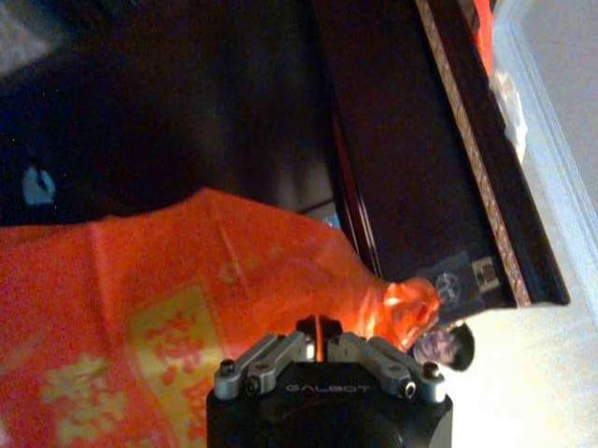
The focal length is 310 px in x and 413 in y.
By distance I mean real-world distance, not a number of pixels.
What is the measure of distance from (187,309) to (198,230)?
6.8cm

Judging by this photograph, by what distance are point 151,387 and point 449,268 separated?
316 millimetres

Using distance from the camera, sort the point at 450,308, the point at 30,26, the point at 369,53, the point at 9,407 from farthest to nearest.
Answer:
the point at 30,26 → the point at 369,53 → the point at 450,308 → the point at 9,407

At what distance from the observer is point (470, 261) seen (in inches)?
13.39

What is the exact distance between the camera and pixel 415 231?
13.99 inches

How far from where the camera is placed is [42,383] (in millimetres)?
246

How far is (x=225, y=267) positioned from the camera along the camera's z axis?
0.31 m

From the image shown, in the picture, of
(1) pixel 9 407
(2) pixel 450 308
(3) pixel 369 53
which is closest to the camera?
(1) pixel 9 407

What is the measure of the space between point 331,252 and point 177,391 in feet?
0.59

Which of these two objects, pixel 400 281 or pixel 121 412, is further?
pixel 400 281

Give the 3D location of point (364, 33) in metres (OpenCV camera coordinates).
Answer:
(0.081, -0.193, 0.399)

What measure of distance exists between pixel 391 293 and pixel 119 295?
0.863 ft

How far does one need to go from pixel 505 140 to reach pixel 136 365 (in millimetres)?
410

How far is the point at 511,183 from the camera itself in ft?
1.09

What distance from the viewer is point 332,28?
15.99 inches

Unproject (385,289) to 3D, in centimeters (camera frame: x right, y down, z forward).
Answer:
(8.6, 4.8, 31.9)

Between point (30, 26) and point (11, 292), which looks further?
point (30, 26)

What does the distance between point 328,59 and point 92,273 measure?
0.33m

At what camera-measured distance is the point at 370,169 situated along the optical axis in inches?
14.67

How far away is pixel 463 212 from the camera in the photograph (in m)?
0.35

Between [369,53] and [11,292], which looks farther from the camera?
[369,53]

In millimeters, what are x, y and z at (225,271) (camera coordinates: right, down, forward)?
(-78, 32, 306)

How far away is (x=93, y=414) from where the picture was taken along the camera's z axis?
25.3cm
